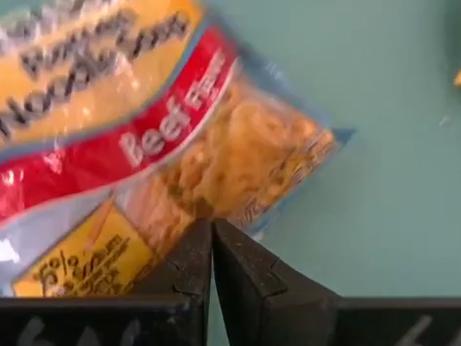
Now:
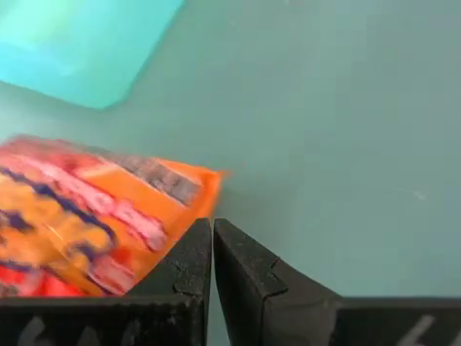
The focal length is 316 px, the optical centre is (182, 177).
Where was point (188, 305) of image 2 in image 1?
on the gripper
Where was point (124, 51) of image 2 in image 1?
out of view
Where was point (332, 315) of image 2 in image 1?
on the gripper
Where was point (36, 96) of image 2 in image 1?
out of view
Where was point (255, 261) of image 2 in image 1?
on the gripper
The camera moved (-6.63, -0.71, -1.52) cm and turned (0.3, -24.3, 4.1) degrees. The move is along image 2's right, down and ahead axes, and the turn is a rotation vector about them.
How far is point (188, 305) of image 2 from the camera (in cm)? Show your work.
Match in image 1: it moves with the camera, so can't triangulate
Estimated depth ≈ 3.5 cm
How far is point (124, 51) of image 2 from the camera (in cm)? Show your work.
Match in image 1: out of view, so can't triangulate
Estimated depth ≈ 19.0 cm
